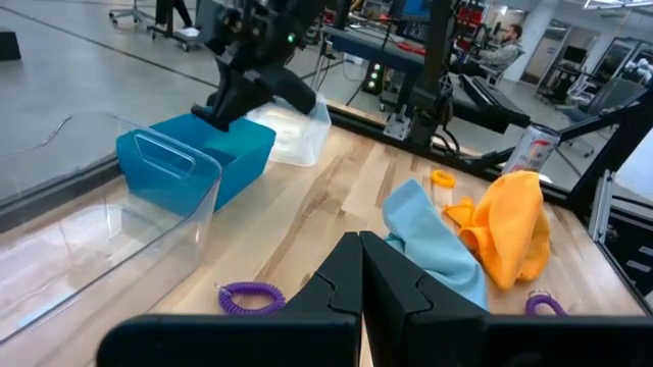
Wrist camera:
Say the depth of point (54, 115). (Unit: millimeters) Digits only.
2142

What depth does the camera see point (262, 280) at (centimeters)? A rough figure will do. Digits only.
34

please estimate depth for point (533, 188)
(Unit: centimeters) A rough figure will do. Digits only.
43

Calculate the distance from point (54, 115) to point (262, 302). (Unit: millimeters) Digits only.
2584

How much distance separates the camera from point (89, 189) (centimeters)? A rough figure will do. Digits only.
38

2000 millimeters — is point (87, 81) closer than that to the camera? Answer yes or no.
No

